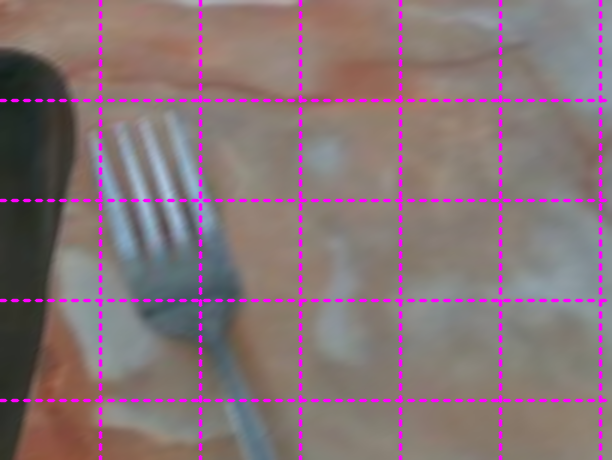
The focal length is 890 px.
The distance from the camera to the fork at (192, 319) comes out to 183 mm.
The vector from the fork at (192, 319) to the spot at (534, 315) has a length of 72 mm.
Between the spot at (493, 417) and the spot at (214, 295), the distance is 61 mm.
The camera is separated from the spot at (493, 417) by 175 mm.
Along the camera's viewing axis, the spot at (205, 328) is 182 mm out.
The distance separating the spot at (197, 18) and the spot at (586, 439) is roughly 146 mm.
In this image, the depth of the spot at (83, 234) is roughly 194 mm.
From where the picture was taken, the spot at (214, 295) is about 187 mm away.
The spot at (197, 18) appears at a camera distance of 239 mm.
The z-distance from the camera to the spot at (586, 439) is 173 mm.
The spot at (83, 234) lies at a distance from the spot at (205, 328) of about 37 mm.
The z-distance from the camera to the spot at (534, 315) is 188 mm.
